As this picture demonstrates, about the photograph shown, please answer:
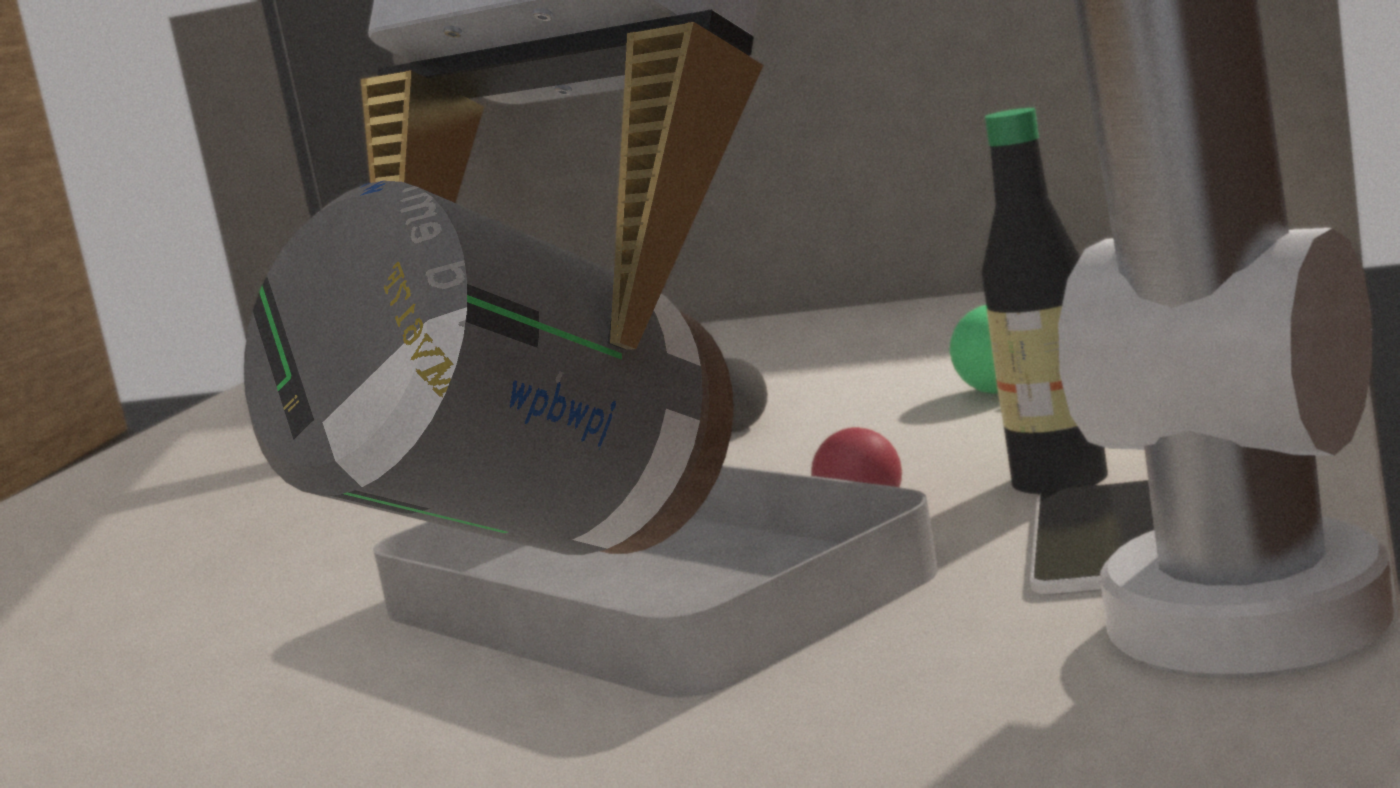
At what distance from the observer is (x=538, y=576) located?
44.11 inches

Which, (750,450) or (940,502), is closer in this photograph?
(940,502)

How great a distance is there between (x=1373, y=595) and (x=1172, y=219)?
194 mm

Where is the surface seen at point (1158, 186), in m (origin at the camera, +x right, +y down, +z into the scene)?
(0.198, -0.089, 0.782)

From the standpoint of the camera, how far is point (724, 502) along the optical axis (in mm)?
1151

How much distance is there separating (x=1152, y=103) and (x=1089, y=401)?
14.1 cm

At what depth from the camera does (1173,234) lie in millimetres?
786

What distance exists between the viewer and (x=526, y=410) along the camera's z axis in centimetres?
43.5

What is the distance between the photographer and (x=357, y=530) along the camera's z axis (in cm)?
130.8

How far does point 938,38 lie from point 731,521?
70.9cm

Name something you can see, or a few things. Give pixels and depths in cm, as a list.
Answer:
- phone [1085,533]: 100.6 cm
- bottle [1031,315]: 108.3 cm

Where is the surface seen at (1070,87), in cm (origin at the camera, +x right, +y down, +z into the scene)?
(34.1, -28.2, 166.7)

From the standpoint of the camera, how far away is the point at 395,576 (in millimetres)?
1078

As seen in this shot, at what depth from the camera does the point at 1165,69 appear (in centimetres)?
76.3

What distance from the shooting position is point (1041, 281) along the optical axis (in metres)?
1.078

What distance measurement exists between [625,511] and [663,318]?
5.2 cm

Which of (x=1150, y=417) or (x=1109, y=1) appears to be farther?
(x=1150, y=417)

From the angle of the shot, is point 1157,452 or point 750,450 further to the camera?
point 750,450
